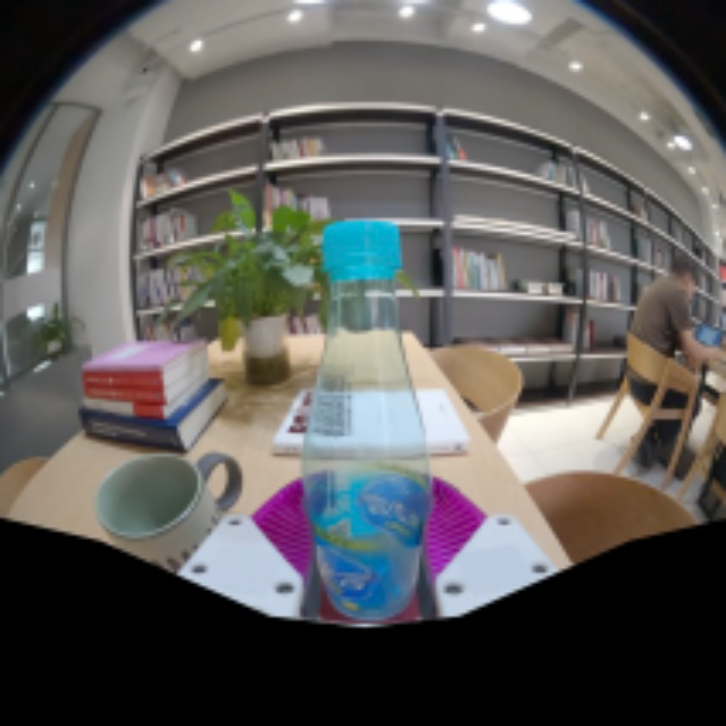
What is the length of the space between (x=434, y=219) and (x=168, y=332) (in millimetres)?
1981

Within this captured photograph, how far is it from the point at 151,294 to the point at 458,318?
2284 mm

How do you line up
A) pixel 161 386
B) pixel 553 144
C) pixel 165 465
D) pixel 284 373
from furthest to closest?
1. pixel 553 144
2. pixel 284 373
3. pixel 161 386
4. pixel 165 465

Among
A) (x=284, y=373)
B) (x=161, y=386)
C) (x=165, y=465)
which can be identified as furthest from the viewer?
(x=284, y=373)

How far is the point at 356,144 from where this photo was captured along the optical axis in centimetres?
163.9

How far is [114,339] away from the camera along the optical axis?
1.65 meters

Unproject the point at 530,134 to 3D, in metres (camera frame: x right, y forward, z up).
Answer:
(1.197, 1.366, 1.631)

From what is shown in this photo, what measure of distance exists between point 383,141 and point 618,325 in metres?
2.62

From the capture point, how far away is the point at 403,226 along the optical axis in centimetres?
168.2

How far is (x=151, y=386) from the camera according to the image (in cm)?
32.1

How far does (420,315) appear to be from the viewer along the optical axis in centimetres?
205.2

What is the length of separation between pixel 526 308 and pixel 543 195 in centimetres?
93.5

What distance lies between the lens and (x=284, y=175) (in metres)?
1.66

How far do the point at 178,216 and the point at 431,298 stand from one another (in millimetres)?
1900

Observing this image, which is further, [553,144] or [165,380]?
[553,144]

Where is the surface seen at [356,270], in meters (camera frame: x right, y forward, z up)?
(-0.002, 0.095, 0.030)

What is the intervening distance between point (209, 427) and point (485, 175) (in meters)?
2.09

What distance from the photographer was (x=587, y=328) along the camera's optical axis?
1.82 metres

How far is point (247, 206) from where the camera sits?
45.3 centimetres

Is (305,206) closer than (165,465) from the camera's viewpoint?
No

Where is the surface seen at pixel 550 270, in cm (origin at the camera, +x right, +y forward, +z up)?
(145.4, 189.7, 70.7)

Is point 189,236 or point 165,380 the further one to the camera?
point 189,236

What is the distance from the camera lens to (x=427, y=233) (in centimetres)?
185.5
